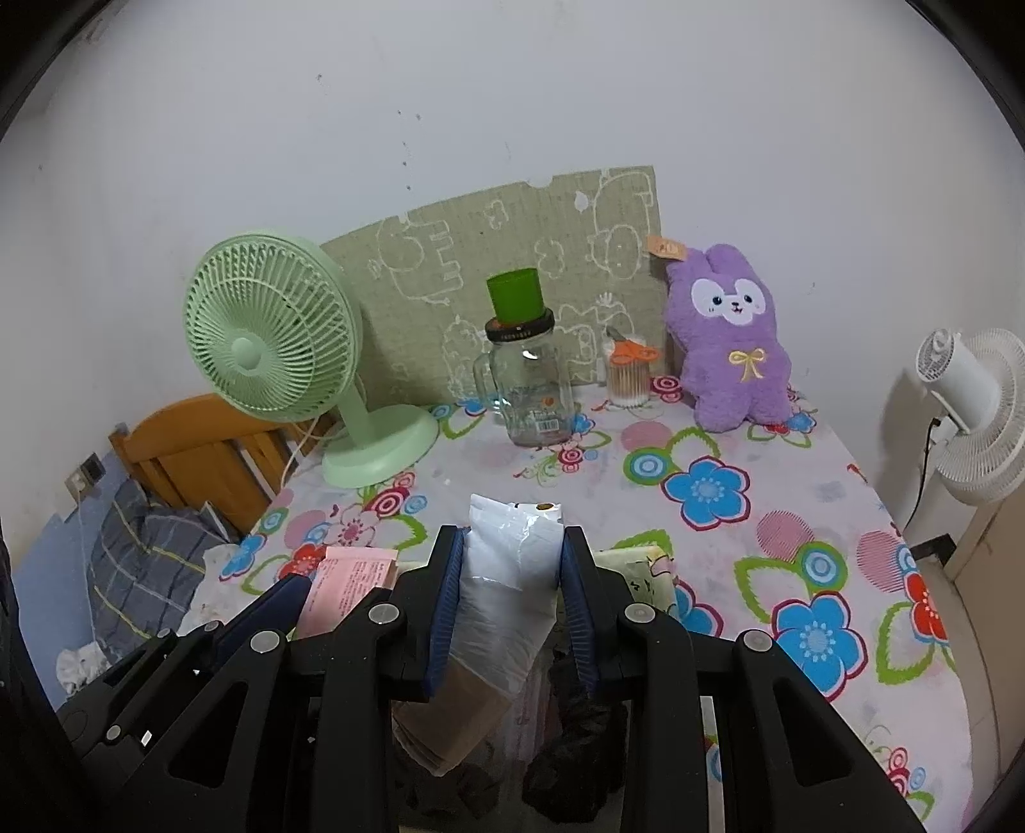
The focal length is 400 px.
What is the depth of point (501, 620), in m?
0.11
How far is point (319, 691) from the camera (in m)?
0.06
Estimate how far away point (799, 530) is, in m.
0.25
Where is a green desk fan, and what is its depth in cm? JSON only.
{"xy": [272, 316], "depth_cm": 29.5}
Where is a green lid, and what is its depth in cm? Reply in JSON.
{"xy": [514, 293], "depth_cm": 35.9}
